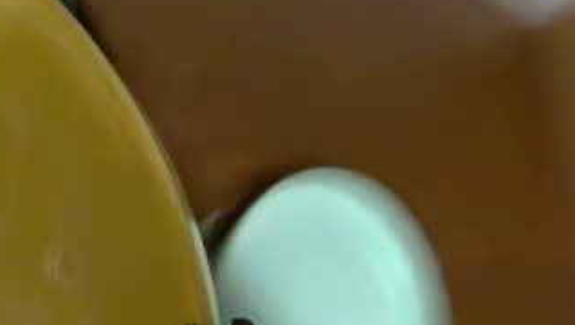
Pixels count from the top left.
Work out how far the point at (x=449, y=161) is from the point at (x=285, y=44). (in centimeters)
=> about 19.4 centimeters
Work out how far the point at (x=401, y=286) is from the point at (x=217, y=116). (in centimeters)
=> about 18.6 centimeters
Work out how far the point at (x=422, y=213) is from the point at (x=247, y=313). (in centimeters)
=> about 20.2 centimeters
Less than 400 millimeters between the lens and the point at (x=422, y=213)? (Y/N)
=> N
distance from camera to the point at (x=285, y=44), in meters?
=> about 0.444 meters
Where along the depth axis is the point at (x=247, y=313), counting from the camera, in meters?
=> about 0.347 meters
